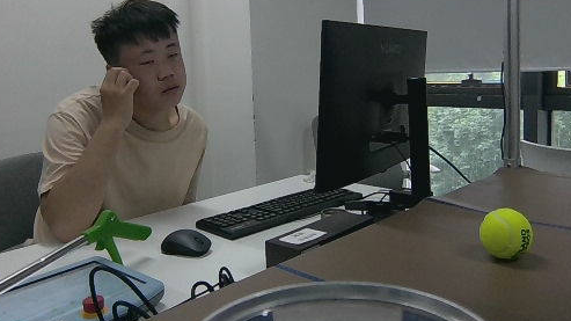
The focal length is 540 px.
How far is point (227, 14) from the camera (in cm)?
239.4
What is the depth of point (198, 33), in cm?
250.8
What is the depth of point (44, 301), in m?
0.808
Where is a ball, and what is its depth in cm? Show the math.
Pixel: (507, 236)
Edges: (491, 211), (519, 253)
Span in the image = √((519 - 491)² + (253 - 211)²) = 50 px
Actual span ≈ 6.4 cm
Depth = focal length · actual span / span in the image = 540 · 6.4 / 50 = 69.1 cm
